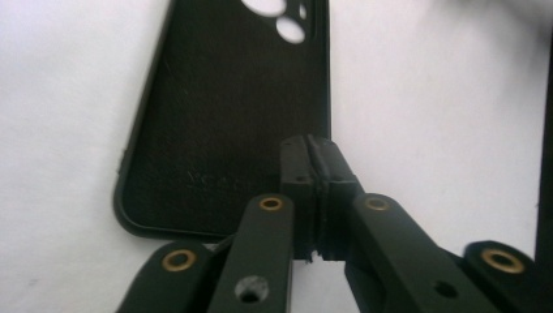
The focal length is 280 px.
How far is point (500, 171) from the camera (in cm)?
17.9
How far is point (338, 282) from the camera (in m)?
0.114
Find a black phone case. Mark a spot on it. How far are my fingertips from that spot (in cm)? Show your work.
Where the fingertips would meet: at (302, 172), depth ≈ 11.2 cm
Black phone case: at (236, 95), depth ≈ 12.5 cm
Forward = object depth − fingertip depth = 12.5 − 11.2 = 1.3 cm
Right of the fingertips ≈ -2.8 cm
Down from the fingertips ≈ -3.3 cm
Distance = √(forward² + right² + down²) = √(1.3² + (-2.8)² + (-3.3)²) = 4.5 cm
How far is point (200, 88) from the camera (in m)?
0.120
